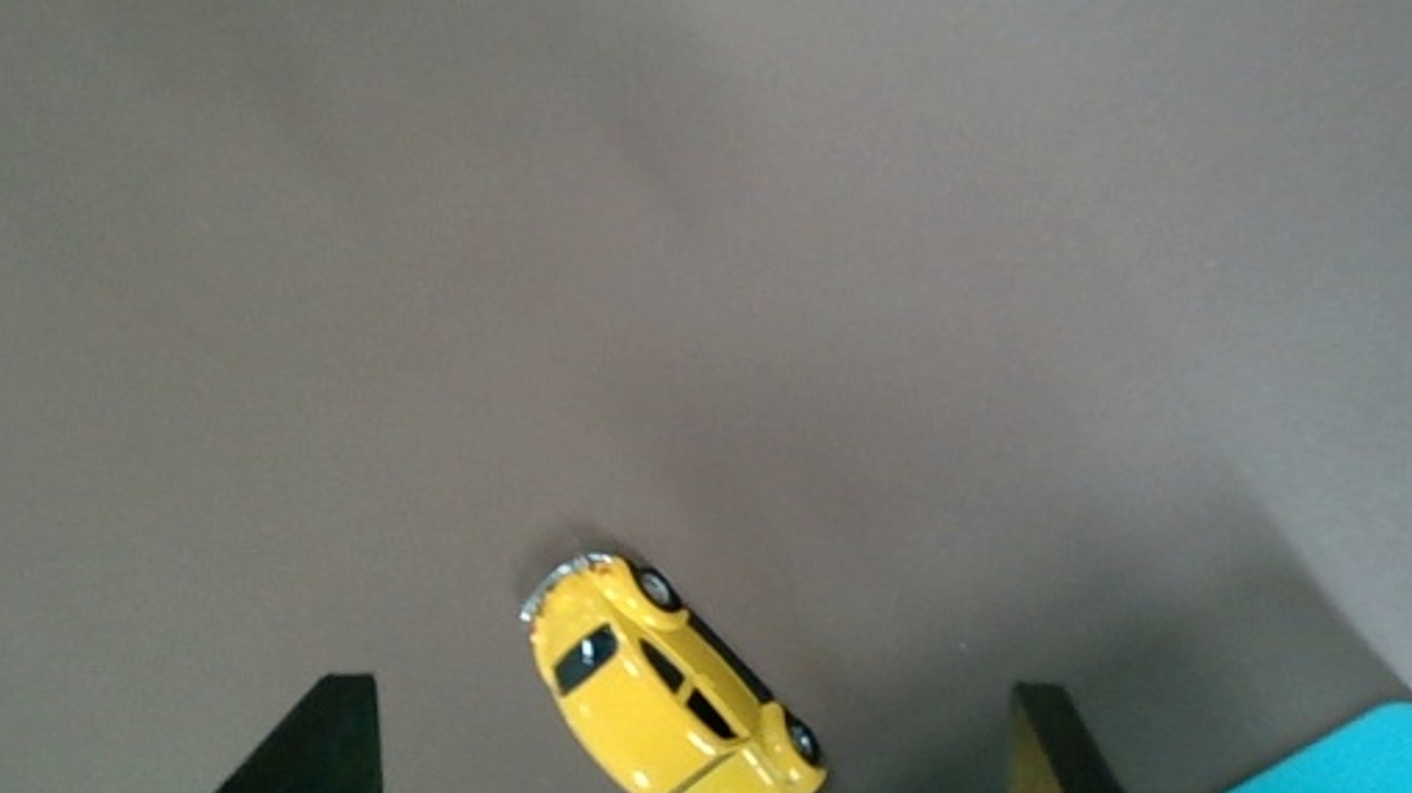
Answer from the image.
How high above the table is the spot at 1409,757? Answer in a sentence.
It's 2.8 cm up.
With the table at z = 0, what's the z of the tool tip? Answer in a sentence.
The tips are 17.0 cm up.
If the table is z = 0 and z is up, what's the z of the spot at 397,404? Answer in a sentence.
Its height is 0.0 cm.
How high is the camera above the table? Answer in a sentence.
The camera is at 31.6 cm.
